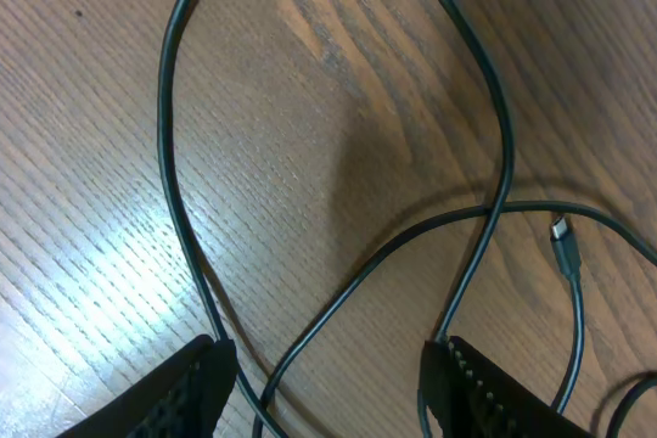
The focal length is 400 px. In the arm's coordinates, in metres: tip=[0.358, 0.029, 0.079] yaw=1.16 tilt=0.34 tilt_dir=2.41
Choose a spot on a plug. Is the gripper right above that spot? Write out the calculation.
Plug: pixel (562, 243)
Where the gripper would land: (306, 266)
Offset right in the picture: about 0.123 m
Offset up in the picture: about 0.010 m
Picture right, in the arm's axes = (cos(yaw), sin(yaw)) = (cos(1.16), sin(1.16)) = (0.399, 0.917)
Picture up, in the arm's axes = (-sin(yaw), cos(yaw)) = (-0.917, 0.399)
Move = offset right * picture right + offset up * picture up = 0.123 * (0.399, 0.917) + 0.010 * (-0.917, 0.399) = (0.040, 0.117) m
Target = tip + move = (0.358, 0.029) + (0.040, 0.117) = (0.398, 0.146) m
Length of the move = sqrt(0.040^2 + 0.117^2) = 0.124 m
Lined up (within 0.02 m)? 0.124 >= 0.02, so no
